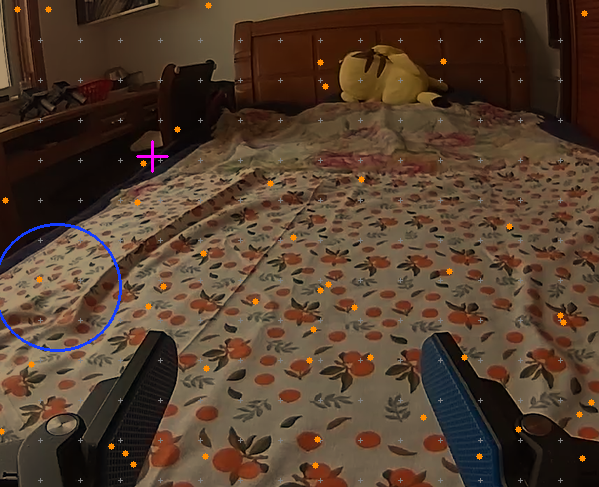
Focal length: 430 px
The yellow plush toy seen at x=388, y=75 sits 1.8m from the camera.
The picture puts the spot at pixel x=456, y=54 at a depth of 1.9m.
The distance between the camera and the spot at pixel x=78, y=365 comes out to 0.4m.
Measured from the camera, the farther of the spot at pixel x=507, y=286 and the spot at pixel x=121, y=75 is the spot at pixel x=121, y=75.
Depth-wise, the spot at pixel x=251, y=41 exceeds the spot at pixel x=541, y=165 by 1.2m.
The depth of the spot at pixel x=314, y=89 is 2.1m.
